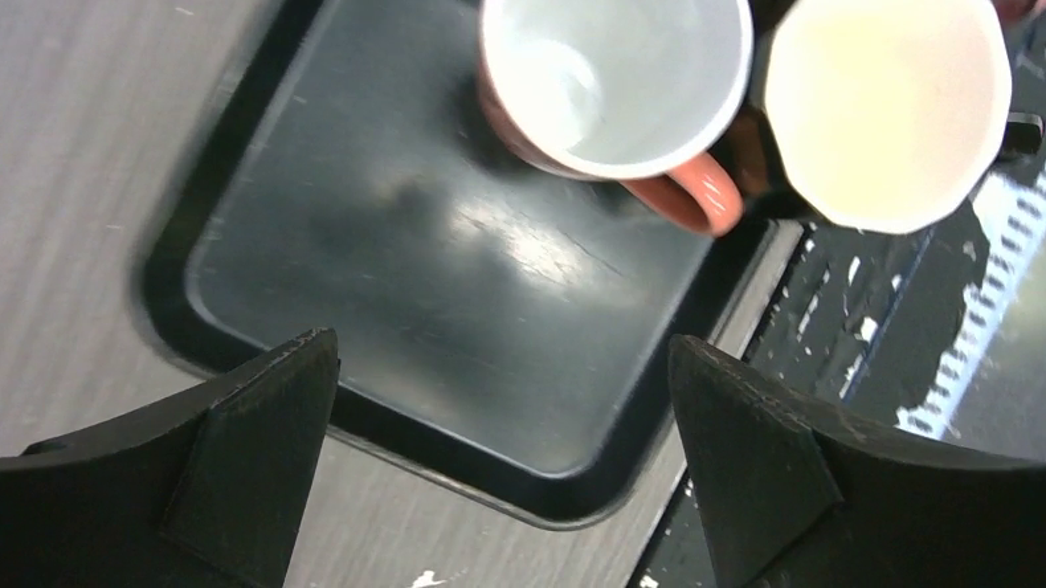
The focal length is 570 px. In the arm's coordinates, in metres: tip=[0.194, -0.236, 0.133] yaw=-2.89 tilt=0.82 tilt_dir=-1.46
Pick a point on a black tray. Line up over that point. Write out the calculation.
Black tray: pixel (505, 286)
Spot straight below the gripper: (466, 294)
Gap right in the picture ~ 0.017 m
Gap up in the picture ~ 0.004 m
Picture right, in the arm's axes = (cos(yaw), sin(yaw)) = (cos(-2.89), sin(-2.89)) = (-0.969, -0.249)
Picture up, in the arm's axes = (-sin(yaw), cos(yaw)) = (0.249, -0.969)
Move = gap right * picture right + gap up * picture up = 0.017 * (-0.969, -0.249) + 0.004 * (0.249, -0.969) = (-0.015, -0.008) m
Target = tip + move = (0.194, -0.236) + (-0.015, -0.008) = (0.179, -0.244) m
Length of the move = sqrt((-0.015)**2 + (-0.008)**2) = 0.017 m
Lined up before the move (within 0.02 m)? 0.017 < 0.02, so yes
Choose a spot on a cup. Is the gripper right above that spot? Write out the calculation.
Cup: pixel (617, 28)
Spot straight below the gripper: (466, 294)
Gap right in the picture ~ 0.055 m
Gap up in the picture ~ 0.108 m
Picture right, in the arm's axes = (cos(yaw), sin(yaw)) = (cos(-2.89), sin(-2.89)) = (-0.969, -0.249)
Picture up, in the arm's axes = (-sin(yaw), cos(yaw)) = (0.249, -0.969)
Move = gap right * picture right + gap up * picture up = 0.055 * (-0.969, -0.249) + 0.108 * (0.249, -0.969) = (-0.026, -0.118) m
Target = tip + move = (0.194, -0.236) + (-0.026, -0.118) = (0.168, -0.354) m
Length of the move = sqrt((-0.026)**2 + (-0.118)**2) = 0.121 m
Lined up (within 0.02 m)? 0.121 >= 0.02, so no
